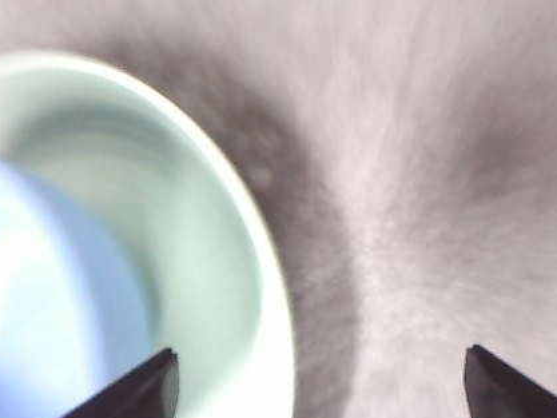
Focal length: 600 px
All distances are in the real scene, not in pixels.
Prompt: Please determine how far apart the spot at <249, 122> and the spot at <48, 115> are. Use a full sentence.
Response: Measured in 3D, the distance from the spot at <249, 122> to the spot at <48, 115> is 3.5 in.

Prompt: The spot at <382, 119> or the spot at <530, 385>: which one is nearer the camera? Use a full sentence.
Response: Between the spot at <382, 119> and the spot at <530, 385>, the one closer to the camera is the spot at <530, 385>.

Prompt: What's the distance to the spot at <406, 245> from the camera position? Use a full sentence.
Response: The camera is separated from the spot at <406, 245> by 6.8 in.

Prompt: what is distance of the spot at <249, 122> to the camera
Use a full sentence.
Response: The distance between the lens and the spot at <249, 122> is 7.8 in.

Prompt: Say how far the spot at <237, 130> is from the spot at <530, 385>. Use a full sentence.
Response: The actual distance between the spot at <237, 130> and the spot at <530, 385> is close to 5.0 in.

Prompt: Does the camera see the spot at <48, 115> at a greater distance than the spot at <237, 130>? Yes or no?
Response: Yes.

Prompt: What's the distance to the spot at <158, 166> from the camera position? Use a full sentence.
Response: In camera coordinates, the spot at <158, 166> has a depth of 8.4 in.

